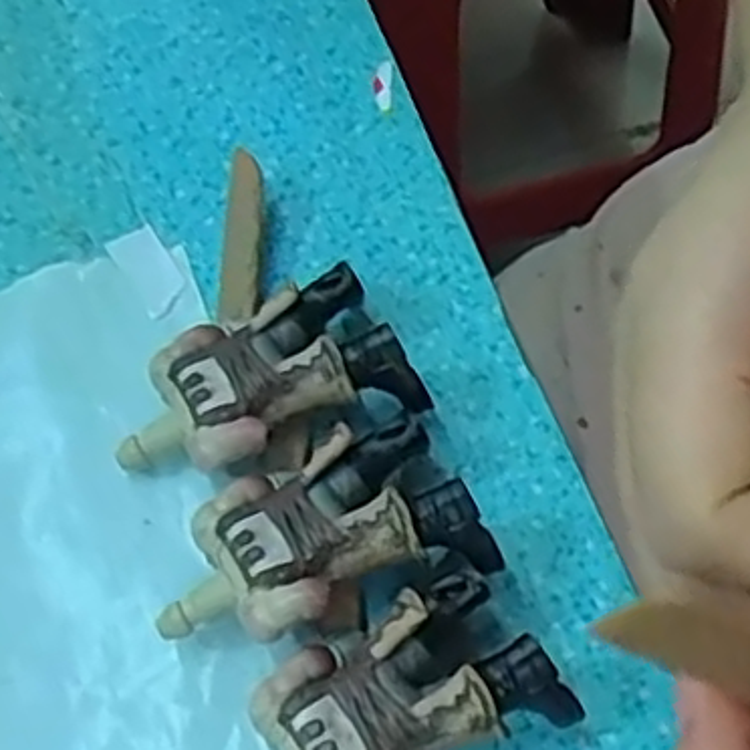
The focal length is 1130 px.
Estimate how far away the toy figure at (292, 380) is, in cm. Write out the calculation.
Edges: (116, 458), (393, 332)
True size ≈ 6.2 cm
Size in pixels = √((393 − 116)² + (458 − 332)²) = 304 px
Depth = focal length × true size / size in pixels = 1130 × 6.2 / 304 = 23.0 cm
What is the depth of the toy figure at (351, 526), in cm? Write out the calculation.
Edges: (157, 627), (503, 556)
True size ≈ 6.7 cm
Size in pixels = √((503 − 157)² + (627 − 556)²) = 353 px
Depth = focal length × true size / size in pixels = 1130 × 6.7 / 353 = 21.4 cm
